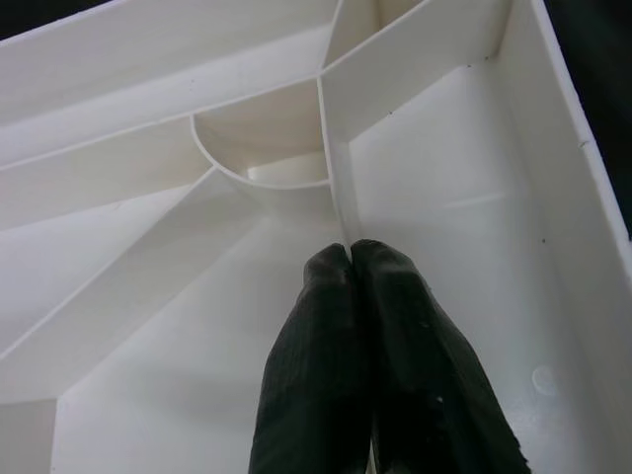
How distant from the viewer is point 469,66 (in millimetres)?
124

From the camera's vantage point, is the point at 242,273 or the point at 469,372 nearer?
the point at 469,372

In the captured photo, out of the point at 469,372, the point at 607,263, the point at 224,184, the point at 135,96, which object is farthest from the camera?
the point at 135,96

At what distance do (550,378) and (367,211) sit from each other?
0.066 m

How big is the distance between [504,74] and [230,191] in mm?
88

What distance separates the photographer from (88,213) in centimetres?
16.9

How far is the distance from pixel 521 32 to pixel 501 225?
0.160 feet

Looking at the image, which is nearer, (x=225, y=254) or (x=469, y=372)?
(x=469, y=372)

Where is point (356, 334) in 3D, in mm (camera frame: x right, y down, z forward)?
(6, 15, 62)

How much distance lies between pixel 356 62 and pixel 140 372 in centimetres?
13.1

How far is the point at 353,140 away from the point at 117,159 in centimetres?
8.4

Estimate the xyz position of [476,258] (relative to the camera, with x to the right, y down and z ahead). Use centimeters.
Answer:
(4.3, 0.6, 11.1)

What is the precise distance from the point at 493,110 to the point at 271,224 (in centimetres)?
7.8

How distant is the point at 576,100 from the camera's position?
0.325 ft

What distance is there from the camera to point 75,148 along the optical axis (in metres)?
0.142

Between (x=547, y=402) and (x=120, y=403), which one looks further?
(x=120, y=403)

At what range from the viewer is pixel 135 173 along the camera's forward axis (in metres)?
0.148

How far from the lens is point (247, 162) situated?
139 mm

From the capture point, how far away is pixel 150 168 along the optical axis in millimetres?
145

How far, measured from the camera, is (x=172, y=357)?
5.56 inches

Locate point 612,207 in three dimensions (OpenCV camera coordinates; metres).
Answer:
(0.063, -0.006, 0.087)

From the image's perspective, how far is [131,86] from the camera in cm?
17.2

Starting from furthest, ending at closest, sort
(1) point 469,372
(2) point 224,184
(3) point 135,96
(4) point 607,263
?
(3) point 135,96
(2) point 224,184
(4) point 607,263
(1) point 469,372
